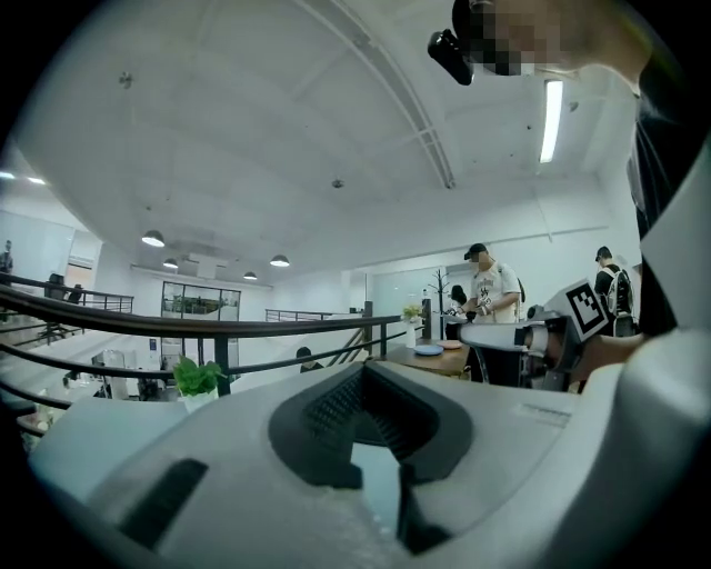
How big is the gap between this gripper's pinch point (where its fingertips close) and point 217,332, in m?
0.816

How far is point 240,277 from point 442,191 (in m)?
7.314

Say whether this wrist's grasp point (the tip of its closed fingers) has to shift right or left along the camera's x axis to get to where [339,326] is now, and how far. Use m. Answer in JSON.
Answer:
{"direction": "left", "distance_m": 0.170}

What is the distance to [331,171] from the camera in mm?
2914

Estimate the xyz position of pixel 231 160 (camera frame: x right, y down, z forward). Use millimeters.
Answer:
(-2415, -2227, 2246)

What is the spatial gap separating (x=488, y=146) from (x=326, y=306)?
5.299 meters

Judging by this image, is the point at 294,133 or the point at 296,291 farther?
the point at 296,291

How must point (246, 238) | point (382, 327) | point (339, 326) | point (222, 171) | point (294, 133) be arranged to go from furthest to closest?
point (246, 238)
point (222, 171)
point (294, 133)
point (382, 327)
point (339, 326)

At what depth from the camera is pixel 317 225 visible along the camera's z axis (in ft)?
15.812

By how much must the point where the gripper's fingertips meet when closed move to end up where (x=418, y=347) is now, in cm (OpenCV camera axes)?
(49.8, 54.8, 130.0)

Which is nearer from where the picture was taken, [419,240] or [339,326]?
[339,326]

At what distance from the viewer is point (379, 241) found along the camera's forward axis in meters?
3.839

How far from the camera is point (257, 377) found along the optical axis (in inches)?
68.66

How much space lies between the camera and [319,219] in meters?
4.566

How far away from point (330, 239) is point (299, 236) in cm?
129.7

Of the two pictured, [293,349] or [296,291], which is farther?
[296,291]

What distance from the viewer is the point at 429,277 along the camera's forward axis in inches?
198.84

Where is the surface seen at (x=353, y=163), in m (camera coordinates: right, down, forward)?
(-0.150, -2.157, 2.739)

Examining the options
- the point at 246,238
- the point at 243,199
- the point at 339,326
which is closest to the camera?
the point at 339,326

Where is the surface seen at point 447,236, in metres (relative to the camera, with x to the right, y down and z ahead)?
(1.606, -0.838, 2.921)

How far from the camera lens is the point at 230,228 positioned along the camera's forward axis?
4309mm

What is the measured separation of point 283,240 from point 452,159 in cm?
535.9

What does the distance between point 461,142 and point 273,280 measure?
23.925 ft

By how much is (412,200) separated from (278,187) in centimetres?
296.2

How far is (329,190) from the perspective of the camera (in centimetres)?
346.8

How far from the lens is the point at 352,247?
4.302 metres

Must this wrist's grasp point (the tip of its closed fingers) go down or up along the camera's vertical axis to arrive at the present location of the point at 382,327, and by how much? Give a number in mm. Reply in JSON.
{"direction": "down", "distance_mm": 430}
